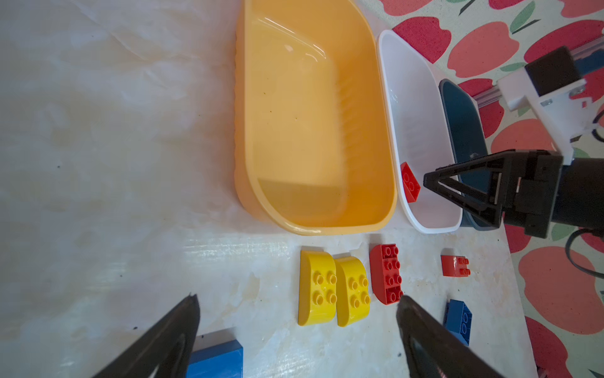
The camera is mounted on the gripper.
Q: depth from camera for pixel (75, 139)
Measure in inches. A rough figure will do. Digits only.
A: 6
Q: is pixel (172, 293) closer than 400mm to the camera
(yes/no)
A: Yes.
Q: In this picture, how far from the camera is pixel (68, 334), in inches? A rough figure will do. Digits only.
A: 5
